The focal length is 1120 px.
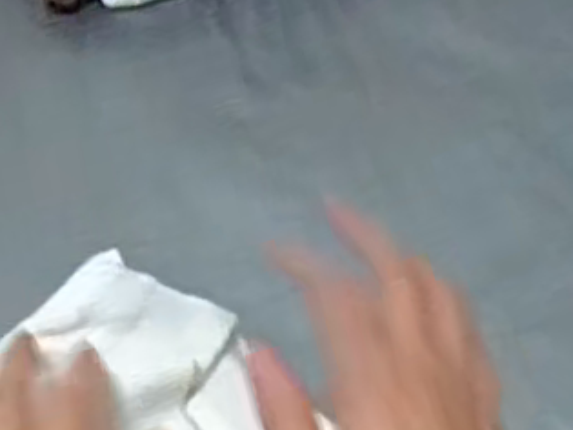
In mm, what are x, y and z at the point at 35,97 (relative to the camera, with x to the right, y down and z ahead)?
(-155, -72, 678)

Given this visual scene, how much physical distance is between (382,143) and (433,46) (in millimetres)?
91

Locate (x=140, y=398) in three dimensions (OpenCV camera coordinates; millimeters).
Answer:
(-63, 79, 482)

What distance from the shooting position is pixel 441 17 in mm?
734

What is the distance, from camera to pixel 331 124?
67.5 cm

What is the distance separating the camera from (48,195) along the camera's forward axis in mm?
635

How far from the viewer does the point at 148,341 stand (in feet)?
1.61

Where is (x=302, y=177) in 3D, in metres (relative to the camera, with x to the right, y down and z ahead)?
(0.009, -0.022, 0.650)

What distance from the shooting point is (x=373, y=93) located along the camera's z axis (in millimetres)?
687

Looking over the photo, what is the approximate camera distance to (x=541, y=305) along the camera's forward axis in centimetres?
57.9

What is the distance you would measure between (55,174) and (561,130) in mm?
296

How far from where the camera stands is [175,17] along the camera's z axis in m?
0.74

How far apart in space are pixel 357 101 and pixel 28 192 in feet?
0.68

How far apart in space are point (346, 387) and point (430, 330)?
0.04 meters

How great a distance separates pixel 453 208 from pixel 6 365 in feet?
0.91

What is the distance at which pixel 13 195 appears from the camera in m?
0.63

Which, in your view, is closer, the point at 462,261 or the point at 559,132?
the point at 462,261

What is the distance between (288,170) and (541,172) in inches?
5.60

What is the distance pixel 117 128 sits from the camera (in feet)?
2.20
